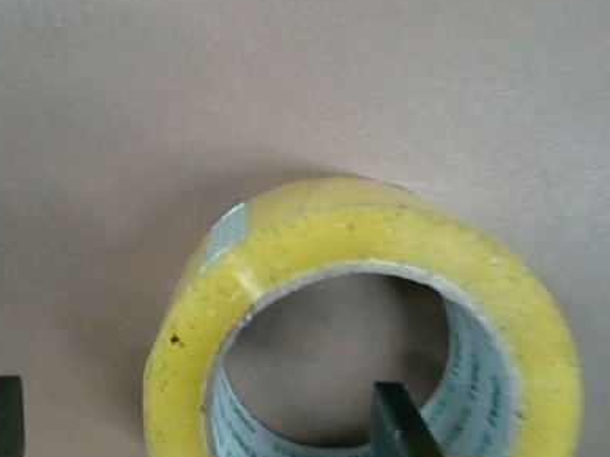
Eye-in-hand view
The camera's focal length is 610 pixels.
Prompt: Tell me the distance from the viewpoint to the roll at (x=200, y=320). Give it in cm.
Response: I'd estimate 14.2 centimeters.

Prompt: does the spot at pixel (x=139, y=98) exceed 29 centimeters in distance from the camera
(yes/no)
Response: No

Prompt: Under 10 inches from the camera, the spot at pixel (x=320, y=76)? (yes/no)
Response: Yes

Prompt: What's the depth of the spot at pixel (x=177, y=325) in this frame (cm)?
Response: Estimated at 14.2 centimeters.

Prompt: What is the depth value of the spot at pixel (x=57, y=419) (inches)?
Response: Estimated at 7.9 inches.

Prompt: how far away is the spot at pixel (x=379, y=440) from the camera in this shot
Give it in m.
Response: 0.149 meters, roughly.

